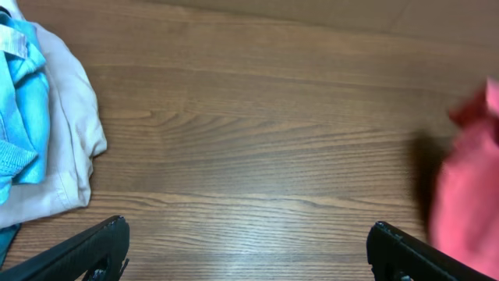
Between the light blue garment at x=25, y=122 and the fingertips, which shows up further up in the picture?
the light blue garment at x=25, y=122

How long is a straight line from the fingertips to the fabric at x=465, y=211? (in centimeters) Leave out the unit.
39.0

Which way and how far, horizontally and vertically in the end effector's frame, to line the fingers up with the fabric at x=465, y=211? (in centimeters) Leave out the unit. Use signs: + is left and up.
(-29.4, -16.4)

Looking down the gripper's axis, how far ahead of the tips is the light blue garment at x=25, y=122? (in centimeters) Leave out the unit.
14.7

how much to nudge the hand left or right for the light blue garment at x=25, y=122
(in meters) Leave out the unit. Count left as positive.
+0.210

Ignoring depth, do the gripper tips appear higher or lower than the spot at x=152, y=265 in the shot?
higher

